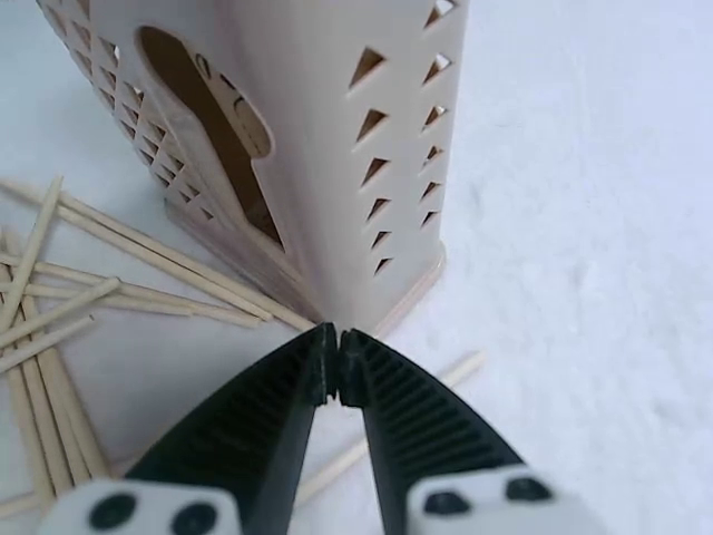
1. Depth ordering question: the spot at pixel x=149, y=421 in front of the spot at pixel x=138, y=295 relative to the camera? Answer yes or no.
yes
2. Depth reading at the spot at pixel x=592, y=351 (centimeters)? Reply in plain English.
Estimated at 20.8cm.
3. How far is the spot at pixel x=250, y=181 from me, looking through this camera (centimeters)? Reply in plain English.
Somewhere near 15.8cm.
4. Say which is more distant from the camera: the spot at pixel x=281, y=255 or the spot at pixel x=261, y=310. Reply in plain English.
The spot at pixel x=261, y=310 is further away.
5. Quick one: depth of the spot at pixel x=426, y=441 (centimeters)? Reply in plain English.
Approximately 9.3cm.
